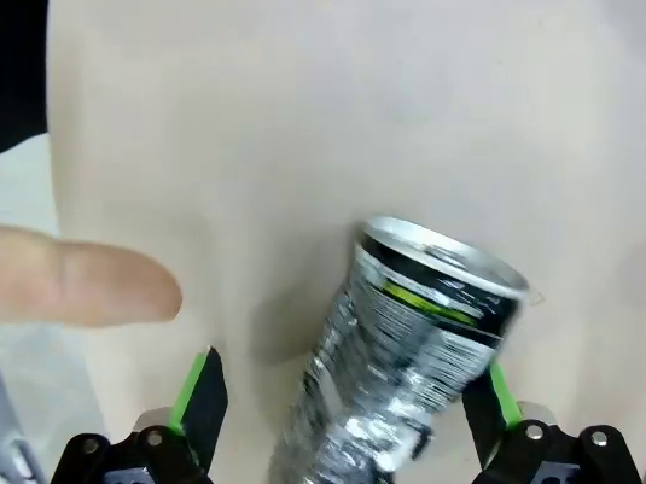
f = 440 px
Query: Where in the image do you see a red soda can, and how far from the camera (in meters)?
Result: no red soda can in this image
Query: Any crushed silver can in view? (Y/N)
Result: Y
